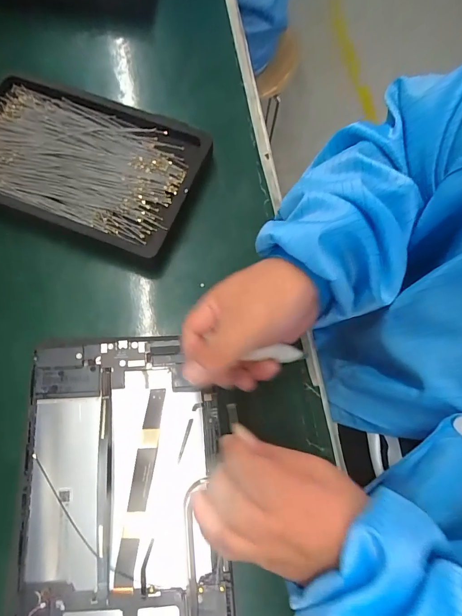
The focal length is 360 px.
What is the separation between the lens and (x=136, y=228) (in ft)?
1.144

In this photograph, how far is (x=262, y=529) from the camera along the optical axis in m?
0.183

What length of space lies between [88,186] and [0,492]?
0.958 feet

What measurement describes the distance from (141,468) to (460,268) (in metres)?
0.233

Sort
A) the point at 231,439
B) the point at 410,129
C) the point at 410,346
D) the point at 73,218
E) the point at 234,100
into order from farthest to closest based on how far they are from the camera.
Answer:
the point at 234,100 → the point at 73,218 → the point at 410,129 → the point at 410,346 → the point at 231,439

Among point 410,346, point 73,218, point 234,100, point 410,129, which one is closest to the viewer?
point 410,346

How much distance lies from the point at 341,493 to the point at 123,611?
0.560 feet

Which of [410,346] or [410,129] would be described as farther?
[410,129]

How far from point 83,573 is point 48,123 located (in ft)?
1.369

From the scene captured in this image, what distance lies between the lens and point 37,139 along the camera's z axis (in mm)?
371

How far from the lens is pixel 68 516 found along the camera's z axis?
23.1 centimetres

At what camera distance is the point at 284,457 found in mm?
208

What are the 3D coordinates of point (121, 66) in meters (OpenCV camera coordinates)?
(-0.132, -0.275, 0.454)

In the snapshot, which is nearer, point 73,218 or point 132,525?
point 132,525

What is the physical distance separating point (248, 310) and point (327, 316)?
0.245 feet

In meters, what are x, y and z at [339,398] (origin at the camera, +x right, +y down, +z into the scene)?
(0.091, 0.079, 0.305)

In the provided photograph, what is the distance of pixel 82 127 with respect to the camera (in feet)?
1.254

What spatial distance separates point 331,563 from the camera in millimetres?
176

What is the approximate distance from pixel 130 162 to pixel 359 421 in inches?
12.53

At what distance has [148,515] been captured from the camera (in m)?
0.235

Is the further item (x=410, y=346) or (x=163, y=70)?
(x=163, y=70)

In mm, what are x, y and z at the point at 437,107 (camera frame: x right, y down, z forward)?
(122, -117, 253)

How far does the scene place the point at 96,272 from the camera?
354 millimetres
